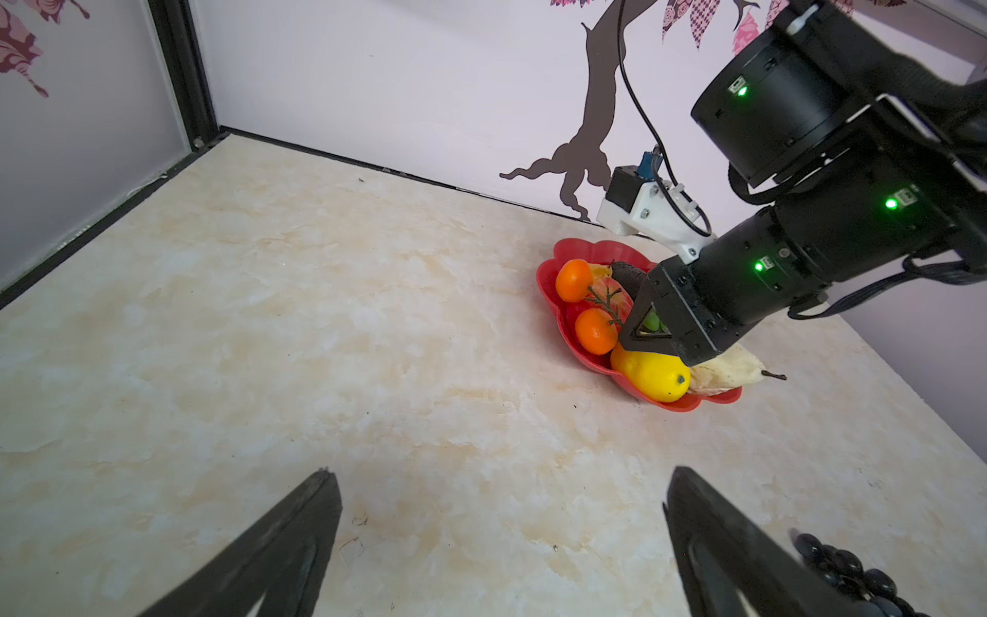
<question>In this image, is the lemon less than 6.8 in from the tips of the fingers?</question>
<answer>nope</answer>
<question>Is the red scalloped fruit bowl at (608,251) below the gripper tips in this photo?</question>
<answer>nope</answer>
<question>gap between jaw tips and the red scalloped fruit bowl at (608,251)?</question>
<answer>17.2 in</answer>
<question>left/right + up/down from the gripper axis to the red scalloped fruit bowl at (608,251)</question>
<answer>6.2 in right, 3.1 in down</answer>
